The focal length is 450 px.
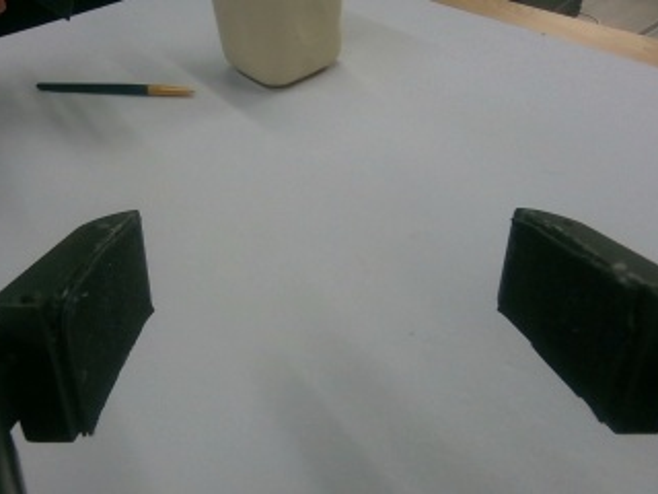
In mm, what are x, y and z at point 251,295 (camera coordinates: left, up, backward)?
(38, -24, -218)

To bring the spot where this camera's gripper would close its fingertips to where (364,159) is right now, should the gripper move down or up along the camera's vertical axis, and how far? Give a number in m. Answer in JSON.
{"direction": "up", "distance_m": 0.062}

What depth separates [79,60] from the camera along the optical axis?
40.8 cm

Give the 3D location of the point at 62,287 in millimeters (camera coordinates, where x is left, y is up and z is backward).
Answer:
(42, -6, -67)

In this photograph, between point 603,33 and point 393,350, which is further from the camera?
point 603,33

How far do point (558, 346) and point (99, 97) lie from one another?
15.18 inches

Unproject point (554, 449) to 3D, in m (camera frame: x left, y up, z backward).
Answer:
(-0.081, -0.073, -0.167)

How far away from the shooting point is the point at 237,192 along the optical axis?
10.68 inches

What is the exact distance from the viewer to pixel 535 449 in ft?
0.548

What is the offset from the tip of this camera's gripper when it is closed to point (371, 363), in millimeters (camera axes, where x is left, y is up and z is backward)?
(-18, -43, -80)

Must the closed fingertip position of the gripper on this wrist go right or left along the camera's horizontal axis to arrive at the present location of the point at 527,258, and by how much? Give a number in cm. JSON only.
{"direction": "right", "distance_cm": 4.1}

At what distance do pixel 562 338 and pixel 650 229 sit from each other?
0.195 metres

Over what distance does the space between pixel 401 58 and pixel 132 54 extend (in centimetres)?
25.1

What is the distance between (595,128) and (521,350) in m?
0.186

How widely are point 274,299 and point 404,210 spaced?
0.299ft

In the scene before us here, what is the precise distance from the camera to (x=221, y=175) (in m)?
0.283

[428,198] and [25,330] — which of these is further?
[428,198]

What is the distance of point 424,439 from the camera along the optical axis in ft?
0.559

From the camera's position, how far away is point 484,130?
1.004 feet

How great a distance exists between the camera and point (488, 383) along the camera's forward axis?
0.185 m

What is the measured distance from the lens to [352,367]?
0.191 metres

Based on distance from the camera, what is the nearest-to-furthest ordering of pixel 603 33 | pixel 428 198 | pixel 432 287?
1. pixel 432 287
2. pixel 428 198
3. pixel 603 33

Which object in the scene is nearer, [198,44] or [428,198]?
[428,198]

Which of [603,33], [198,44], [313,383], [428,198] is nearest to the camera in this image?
[313,383]

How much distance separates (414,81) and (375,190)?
0.440 feet

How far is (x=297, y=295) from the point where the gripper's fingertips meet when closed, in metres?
0.107

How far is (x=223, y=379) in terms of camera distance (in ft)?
0.617
